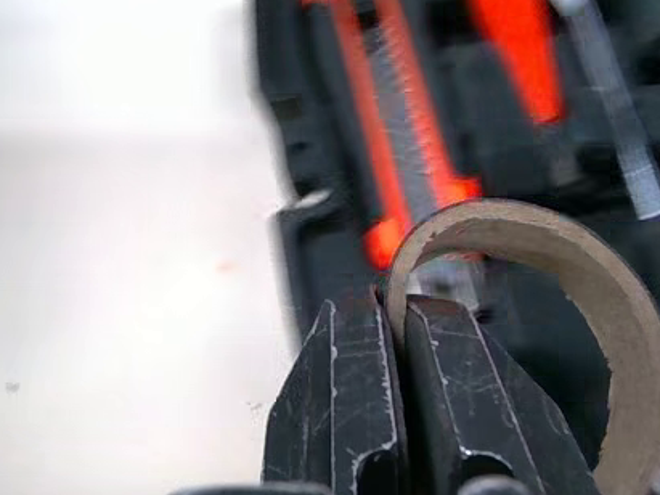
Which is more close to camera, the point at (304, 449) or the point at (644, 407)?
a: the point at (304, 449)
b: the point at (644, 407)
a
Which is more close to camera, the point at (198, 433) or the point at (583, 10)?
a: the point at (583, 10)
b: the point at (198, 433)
b
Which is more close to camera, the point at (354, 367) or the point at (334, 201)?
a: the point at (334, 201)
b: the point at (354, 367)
b
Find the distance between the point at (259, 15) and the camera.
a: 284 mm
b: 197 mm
b
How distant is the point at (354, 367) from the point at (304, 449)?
12 mm
